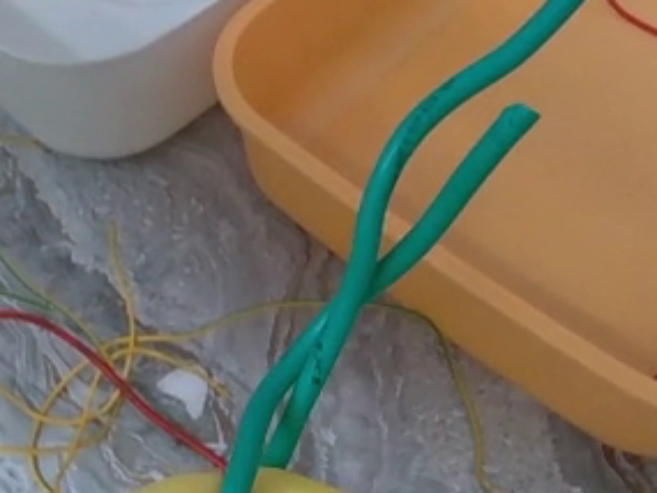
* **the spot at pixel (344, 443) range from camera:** 34cm
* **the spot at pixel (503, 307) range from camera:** 29cm
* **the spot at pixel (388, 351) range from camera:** 36cm
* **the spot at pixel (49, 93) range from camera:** 36cm
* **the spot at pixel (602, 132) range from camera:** 42cm
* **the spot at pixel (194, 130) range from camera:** 42cm
